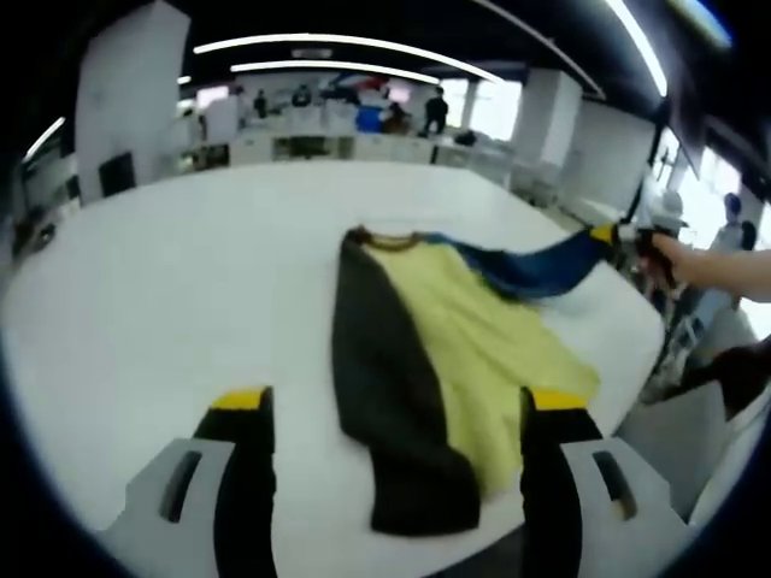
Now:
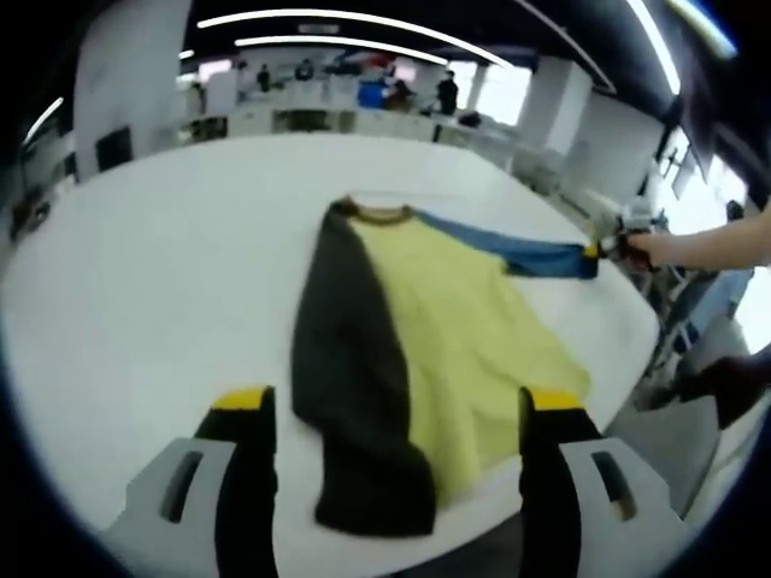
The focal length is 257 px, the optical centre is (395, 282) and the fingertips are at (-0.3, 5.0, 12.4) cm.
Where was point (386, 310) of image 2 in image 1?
[412, 332]
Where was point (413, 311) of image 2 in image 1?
[437, 331]
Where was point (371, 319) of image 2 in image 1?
[400, 343]
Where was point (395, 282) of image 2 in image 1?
[417, 305]
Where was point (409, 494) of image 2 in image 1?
[455, 496]
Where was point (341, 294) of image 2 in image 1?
[369, 320]
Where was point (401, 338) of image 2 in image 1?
[431, 358]
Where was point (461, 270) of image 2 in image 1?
[475, 289]
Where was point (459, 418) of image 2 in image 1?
[493, 428]
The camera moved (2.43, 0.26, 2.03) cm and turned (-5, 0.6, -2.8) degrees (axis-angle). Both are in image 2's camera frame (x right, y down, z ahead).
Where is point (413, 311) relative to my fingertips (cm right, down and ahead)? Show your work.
In image 1: (437, 331)
Lens distortion: small
Corrected for the turn = (437, 331) rotated by (5, -0.6, 2.8) degrees = (432, 310)
Shift in x = 432 - 413 = 19 px
Pixels from centre = 432 - 395 = 37 px
Depth = (focal length × move right - pixels from centre × move ahead) / shift = (257 × 2.43 - 37 × 2.03) / 19 = (624.51 - 75.11) / 19 = 549.4 / 19 = 28.9 cm
Right of the camera = (x - centre x) × depth / focal length = (413 - 395) × 28.9 / 257 = 2.0 cm
Down from the camera = (y - centre y) × depth / focal length = (311 - 282) × 28.9 / 257 = 3.3 cm
From the fingertips = (right, down, depth) - fingertips = (2.0, 3.3, 28.9) - (-0.3, 5.0, 12.4) = (2.3, -1.7, 16.5) cm
If I closed now, would that point be between the fingertips? no
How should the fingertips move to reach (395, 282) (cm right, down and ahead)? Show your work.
In image 1: (417, 305)
Lens distortion: small
Corrected for the turn = (417, 305) rotated by (5, -0.6, 2.8) degrees = (414, 283)
Shift in x = 414 - 395 = 19 px
Pixels from centre = 414 - 395 = 19 px
Depth = (focal length × move right - pixels from centre × move ahead) / shift = (257 × 2.43 - 19 × 2.03) / 19 = (624.51 - 38.57) / 19 = 585.94 / 19 = 30.8 cm
Right of the camera = (x - centre x) × depth / focal length = (395 - 395) × 30.8 / 257 = 0.0 cm
Down from the camera = (y - centre y) × depth / focal length = (282 - 282) × 30.8 / 257 = 0.0 cm
From the fingertips = (right, down, depth) - fingertips = (0.0, 0.0, 30.8) - (-0.3, 5.0, 12.4) = (0.3, -5.0, 18.4) cm
If I closed now, would that point be between the fingertips? no
